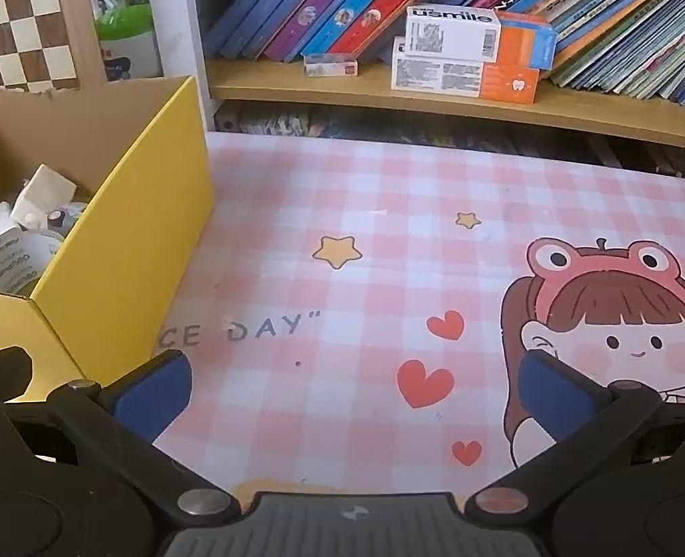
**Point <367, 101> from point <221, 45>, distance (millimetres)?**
Estimated: 188 millimeters.

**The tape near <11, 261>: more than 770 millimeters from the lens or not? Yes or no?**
No

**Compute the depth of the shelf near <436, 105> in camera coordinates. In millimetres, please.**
466 millimeters, roughly.

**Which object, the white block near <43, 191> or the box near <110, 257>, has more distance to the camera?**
That's the white block.

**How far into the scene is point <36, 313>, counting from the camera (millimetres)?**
It's roughly 192 millimeters from the lens.

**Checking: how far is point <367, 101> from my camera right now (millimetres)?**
About 473 millimeters.

